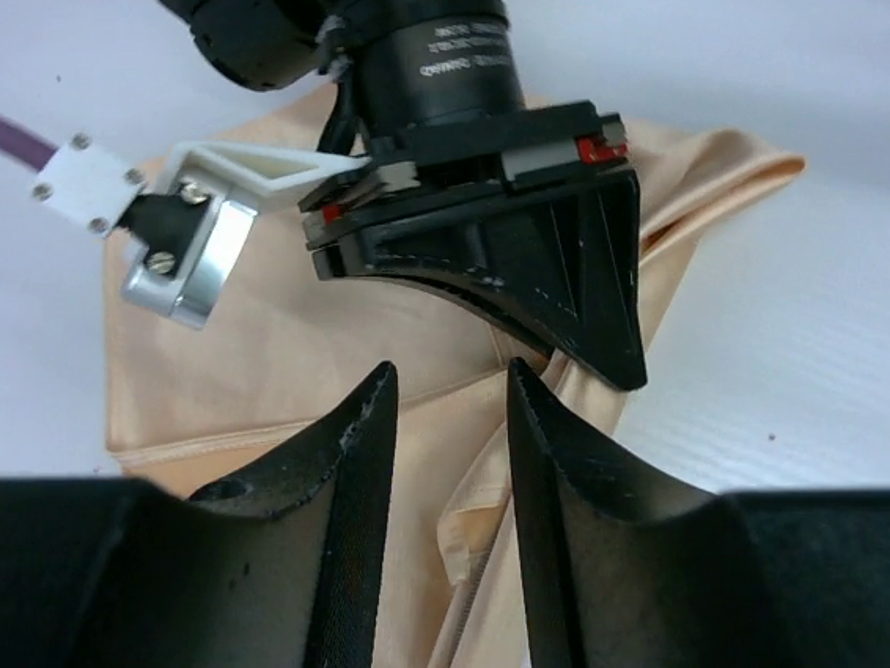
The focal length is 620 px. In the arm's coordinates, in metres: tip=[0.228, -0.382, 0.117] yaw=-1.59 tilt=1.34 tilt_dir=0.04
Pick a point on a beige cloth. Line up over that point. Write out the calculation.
Beige cloth: pixel (205, 400)
Where the gripper would land: (518, 458)
Offset right in the image ≈ -0.141 m
Offset up in the image ≈ 0.032 m
Image right, in the arm's axes = (cos(yaw), sin(yaw)) = (cos(-1.59), sin(-1.59)) = (-0.019, -1.000)
Image up, in the arm's axes = (-sin(yaw), cos(yaw)) = (1.000, -0.019)
Move = offset right × image right + offset up × image up = -0.141 × (-0.019, -1.000) + 0.032 × (1.000, -0.019) = (0.035, 0.140) m
Goal = tip + move = (0.228, -0.382) + (0.035, 0.140) = (0.263, -0.242) m
Distance to move = √(0.035² + 0.140²) = 0.144 m
Lined up already (within 0.02 m)? 0.144 ≥ 0.02, so no
